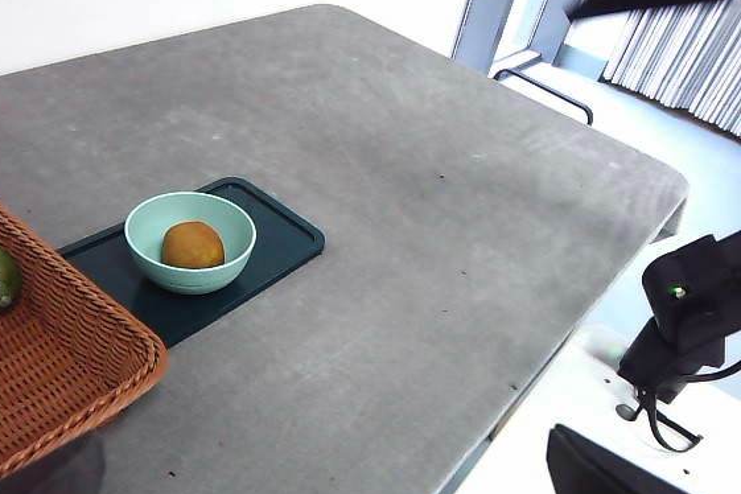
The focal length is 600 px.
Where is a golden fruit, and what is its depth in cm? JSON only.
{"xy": [193, 245], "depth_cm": 56.8}
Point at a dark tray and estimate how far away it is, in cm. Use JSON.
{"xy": [279, 241], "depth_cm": 66.8}
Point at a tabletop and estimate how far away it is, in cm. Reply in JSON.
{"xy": [424, 219], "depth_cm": 74.8}
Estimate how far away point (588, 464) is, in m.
0.103
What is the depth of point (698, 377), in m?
0.553
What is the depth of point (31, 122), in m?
0.758
